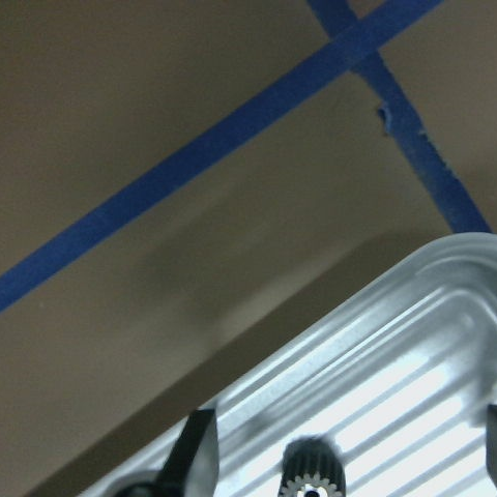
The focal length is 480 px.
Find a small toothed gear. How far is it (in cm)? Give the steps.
Position in the image: (313, 471)
Edge pixels: (283, 467), (342, 467)
Size in pixels = 342 - 283 = 59 px
True size: about 1.9 cm
Depth = focal length * true size / size in pixels = 480 * 1.9 / 59 = 15.5 cm
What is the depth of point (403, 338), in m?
0.15
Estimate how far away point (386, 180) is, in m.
0.15
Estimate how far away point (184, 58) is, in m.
0.15
